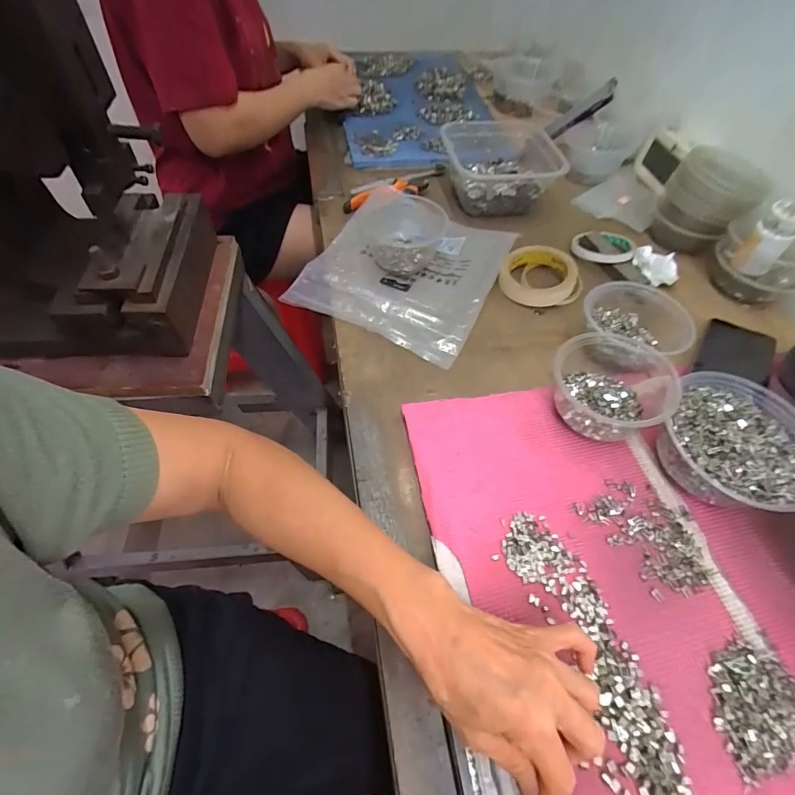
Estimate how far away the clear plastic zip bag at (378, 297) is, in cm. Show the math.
Edge pixels: (306, 265), (469, 334)
Real span ≈ 24.2 cm
Apparent span = √((469 − 306)² + (334 − 265)²) = 177 px
Focal length ≈ 420 px
Distance = focal length × real span / apparent span = 420 × 24.2 / 177 = 57.4 cm
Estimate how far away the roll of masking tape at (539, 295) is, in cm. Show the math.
Edge pixels: (497, 277), (579, 278)
Real span ≈ 11.2 cm
Apparent span = √((579 − 497)² + (278 − 277)²) = 82 px
Distance = focal length × real span / apparent span = 420 × 11.2 / 82 = 57.4 cm
